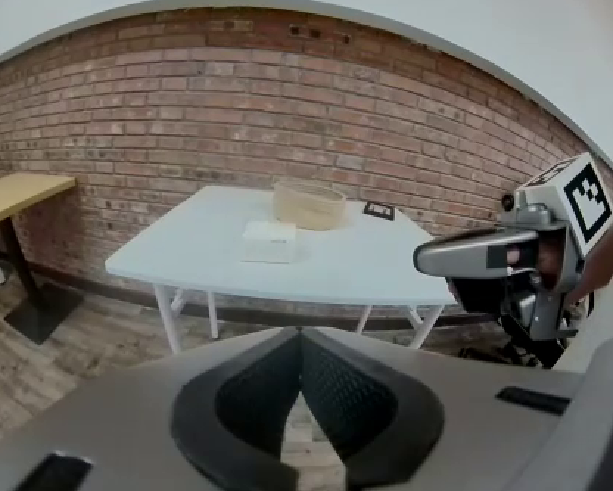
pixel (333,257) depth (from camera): 0.482 m
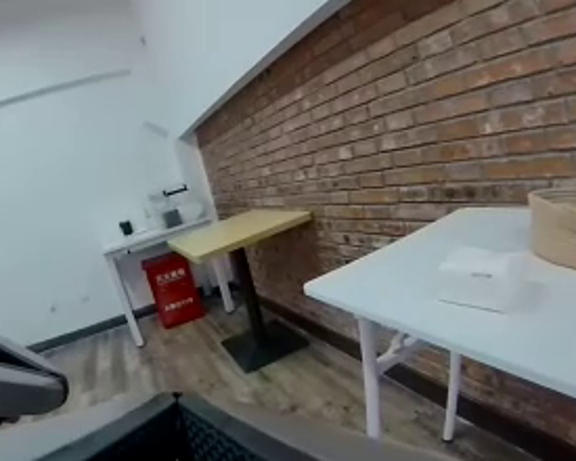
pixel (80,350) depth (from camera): 1.990 m
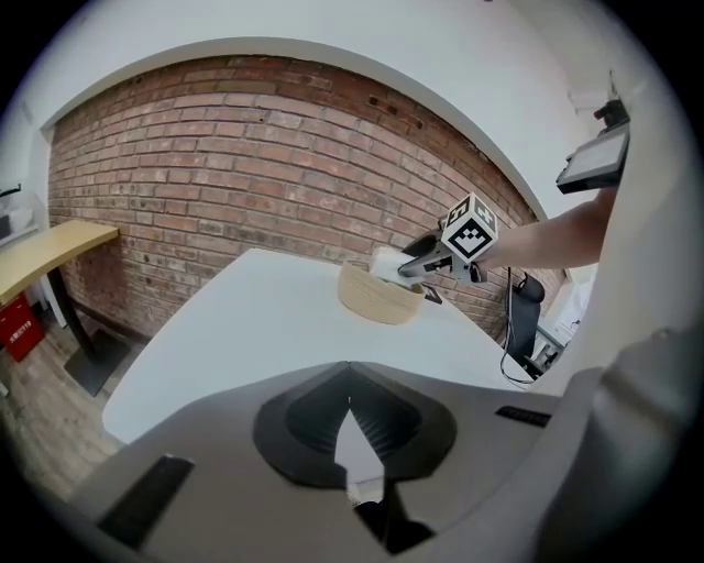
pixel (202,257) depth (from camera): 0.513 m
